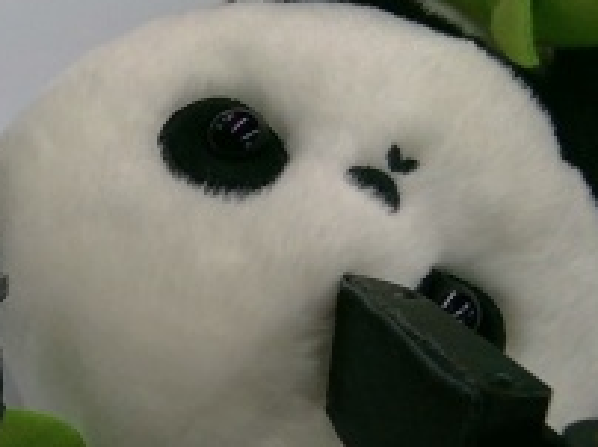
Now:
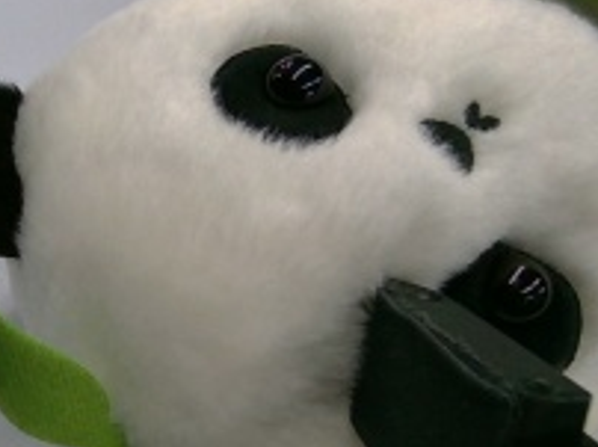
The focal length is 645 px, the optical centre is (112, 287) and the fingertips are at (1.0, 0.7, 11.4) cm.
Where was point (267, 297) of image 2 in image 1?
[215, 339]
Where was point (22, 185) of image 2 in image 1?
out of view
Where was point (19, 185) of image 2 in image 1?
out of view
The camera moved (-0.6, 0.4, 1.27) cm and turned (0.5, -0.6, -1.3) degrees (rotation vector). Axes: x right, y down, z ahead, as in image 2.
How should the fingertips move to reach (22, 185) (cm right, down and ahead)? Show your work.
Same point in image 1: out of view, so can't triangulate
Depth: about 10.1 cm
Right of the camera = (x - centre x) * depth / focal length = (22 - 112) * 10.1 / 645 = -1.4 cm
Down from the camera = (y - centre y) * depth / focal length = (185 - 287) * 10.1 / 645 = -1.6 cm
From the fingertips = (right, down, depth) - fingertips = (-1.4, -1.6, 10.1) - (1.0, 0.7, 11.4) = (-2.4, -2.3, -1.3) cm
Between the fingers? no
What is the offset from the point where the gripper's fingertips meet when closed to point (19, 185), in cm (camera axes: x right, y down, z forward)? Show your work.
Same point in image 1: out of view, so can't triangulate
Depth: about 10.1 cm
Right of the camera = (x - centre x) * depth / focal length = (19 - 112) * 10.1 / 645 = -1.5 cm
Down from the camera = (y - centre y) * depth / focal length = (185 - 287) * 10.1 / 645 = -1.6 cm
From the fingertips = (right, down, depth) - fingertips = (-1.5, -1.6, 10.1) - (1.0, 0.7, 11.4) = (-2.5, -2.3, -1.3) cm
Between the fingers? no
